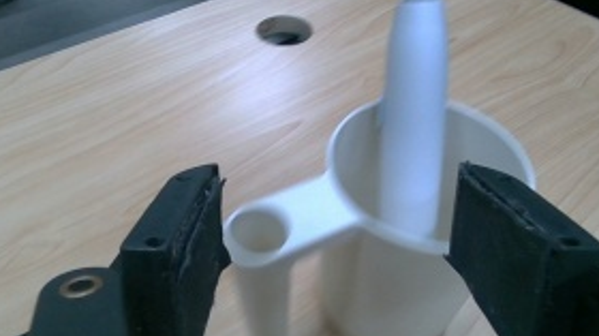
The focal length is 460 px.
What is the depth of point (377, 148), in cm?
19.4
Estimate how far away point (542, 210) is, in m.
0.078
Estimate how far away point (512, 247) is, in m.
0.078
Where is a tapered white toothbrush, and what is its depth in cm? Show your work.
Pixel: (413, 97)
Endpoints: (386, 77), (446, 77)
Apparent span = 446 - 386 = 60 px
Physical span: about 2.1 cm
Depth = focal length * physical span / apparent span = 460 * 2.1 / 60 = 16.1 cm
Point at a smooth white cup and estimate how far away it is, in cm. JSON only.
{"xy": [392, 281], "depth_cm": 16.5}
